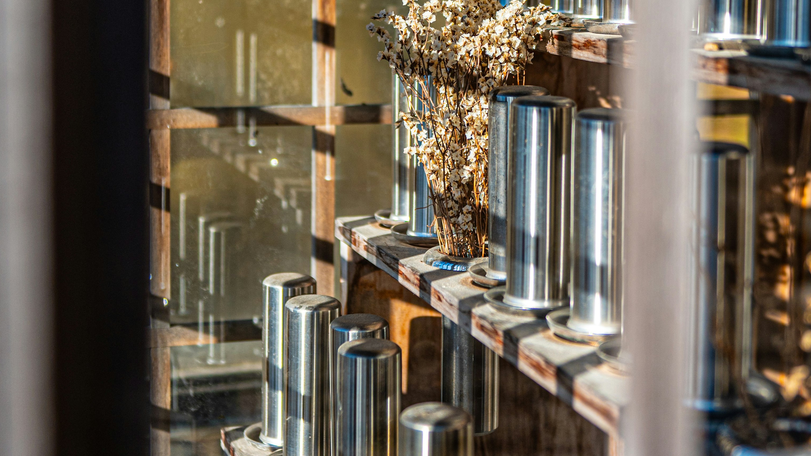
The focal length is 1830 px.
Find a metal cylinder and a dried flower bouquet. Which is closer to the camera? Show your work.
Metal cylinder: pixel (721, 276), depth ≈ 149.2 cm
Dried flower bouquet: pixel (459, 86), depth ≈ 203.8 cm
Depths: 149.2 < 203.8
Answer: metal cylinder
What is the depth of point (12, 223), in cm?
106.0
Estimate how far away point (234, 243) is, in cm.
246.5
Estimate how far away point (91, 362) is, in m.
1.072
